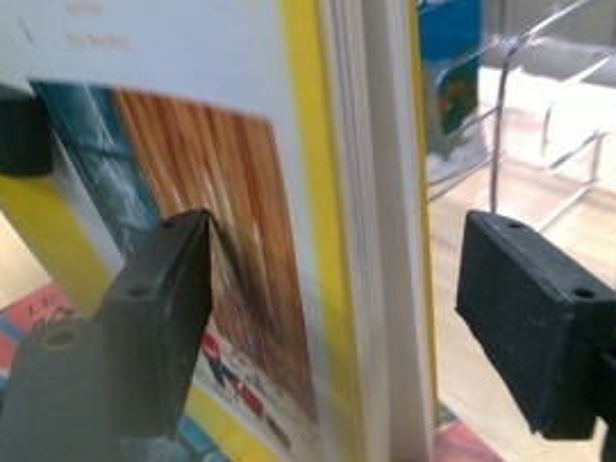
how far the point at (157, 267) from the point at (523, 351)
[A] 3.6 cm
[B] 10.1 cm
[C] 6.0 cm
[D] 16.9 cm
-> [C] 6.0 cm
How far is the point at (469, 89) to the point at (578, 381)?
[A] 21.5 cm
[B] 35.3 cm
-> [B] 35.3 cm
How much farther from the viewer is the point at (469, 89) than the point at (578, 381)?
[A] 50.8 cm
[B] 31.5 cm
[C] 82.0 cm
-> [B] 31.5 cm
